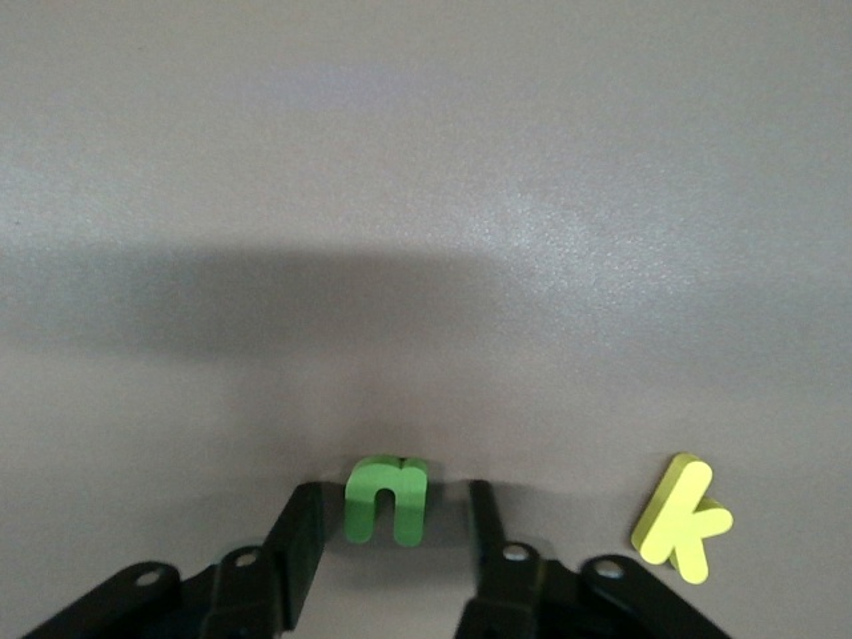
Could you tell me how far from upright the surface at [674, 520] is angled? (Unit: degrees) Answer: 89°
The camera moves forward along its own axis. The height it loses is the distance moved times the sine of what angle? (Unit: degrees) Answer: 85°
